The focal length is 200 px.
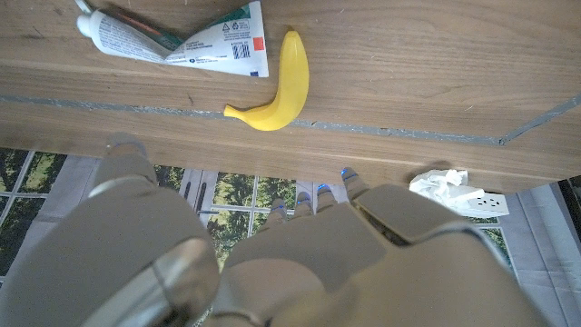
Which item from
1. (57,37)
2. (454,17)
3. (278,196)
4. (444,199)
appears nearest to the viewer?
(454,17)

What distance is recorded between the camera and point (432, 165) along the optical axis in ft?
1.310

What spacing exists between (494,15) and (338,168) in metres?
0.324

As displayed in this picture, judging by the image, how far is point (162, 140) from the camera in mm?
445

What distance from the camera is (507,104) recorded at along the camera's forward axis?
24.6cm

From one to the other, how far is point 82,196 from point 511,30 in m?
0.883

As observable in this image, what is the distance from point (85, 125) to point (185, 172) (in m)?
0.225

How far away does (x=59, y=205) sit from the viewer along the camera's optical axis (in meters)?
0.566

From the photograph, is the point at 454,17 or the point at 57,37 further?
the point at 57,37

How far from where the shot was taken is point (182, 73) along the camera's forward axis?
26.4cm

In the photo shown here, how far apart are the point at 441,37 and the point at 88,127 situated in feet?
2.025

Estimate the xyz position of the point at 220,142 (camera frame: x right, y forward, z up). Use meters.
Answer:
(-0.136, 0.421, 0.049)

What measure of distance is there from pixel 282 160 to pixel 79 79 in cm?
35.3

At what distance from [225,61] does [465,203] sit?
1.649 feet

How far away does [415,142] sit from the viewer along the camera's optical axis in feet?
1.106

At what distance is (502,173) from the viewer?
39.5 centimetres

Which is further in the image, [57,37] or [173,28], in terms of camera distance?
[57,37]

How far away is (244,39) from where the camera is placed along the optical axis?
18.4 centimetres

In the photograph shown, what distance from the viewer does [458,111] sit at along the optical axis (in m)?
0.264

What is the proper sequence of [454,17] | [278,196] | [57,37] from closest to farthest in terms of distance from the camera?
[454,17] → [57,37] → [278,196]

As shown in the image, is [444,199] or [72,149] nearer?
[444,199]

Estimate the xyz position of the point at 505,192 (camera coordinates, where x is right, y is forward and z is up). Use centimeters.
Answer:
(50.2, 46.5, -5.1)

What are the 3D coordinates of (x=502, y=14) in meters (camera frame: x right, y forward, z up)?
(0.175, 0.165, 0.114)
